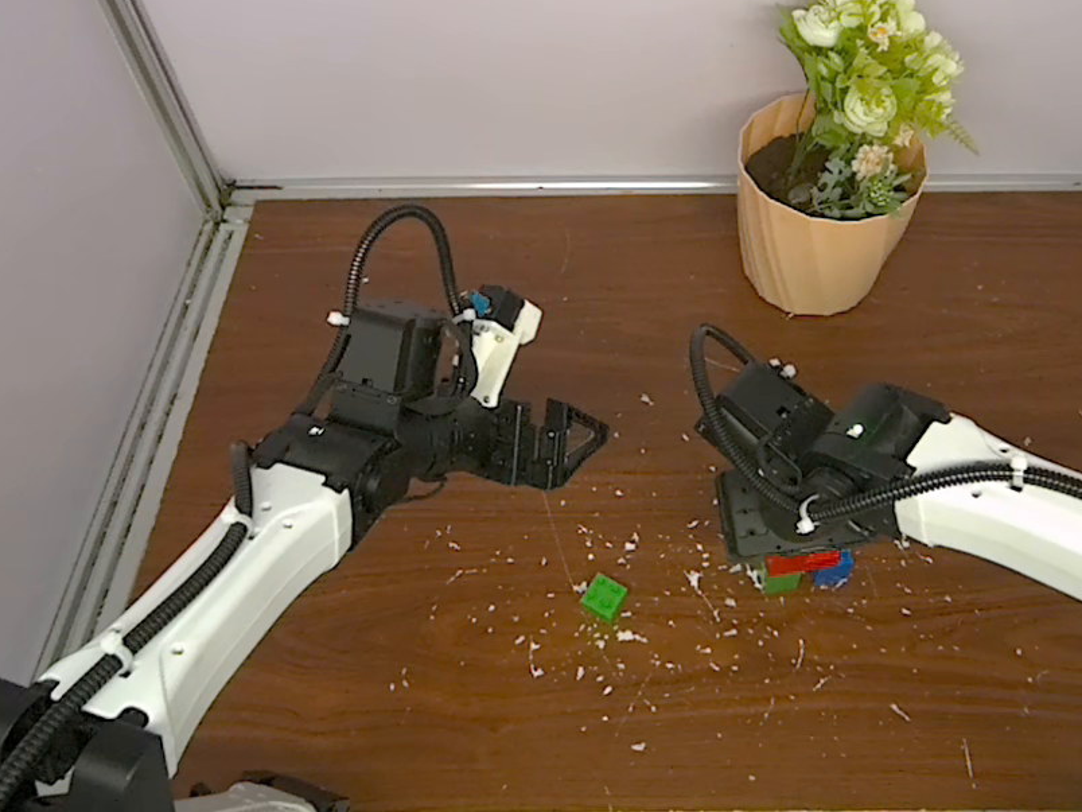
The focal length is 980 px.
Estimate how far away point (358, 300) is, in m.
0.66
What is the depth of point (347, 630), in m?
0.89
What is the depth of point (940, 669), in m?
0.86
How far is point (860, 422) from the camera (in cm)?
58.1
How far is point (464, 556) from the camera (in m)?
0.93
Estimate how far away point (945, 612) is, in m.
0.89
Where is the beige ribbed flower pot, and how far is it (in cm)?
(805, 264), 100.9 cm
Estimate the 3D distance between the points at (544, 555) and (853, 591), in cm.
29.2
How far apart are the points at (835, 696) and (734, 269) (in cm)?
48.0
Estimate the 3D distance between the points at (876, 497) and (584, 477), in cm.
48.1
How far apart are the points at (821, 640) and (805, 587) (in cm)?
4.9
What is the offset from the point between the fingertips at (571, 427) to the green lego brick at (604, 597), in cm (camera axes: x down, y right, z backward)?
16.3, 2.8, -5.8
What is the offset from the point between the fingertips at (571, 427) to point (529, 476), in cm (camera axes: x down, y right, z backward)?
2.2, -2.7, 9.4
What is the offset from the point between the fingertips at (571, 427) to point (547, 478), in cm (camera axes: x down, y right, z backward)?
2.2, -1.3, 10.1
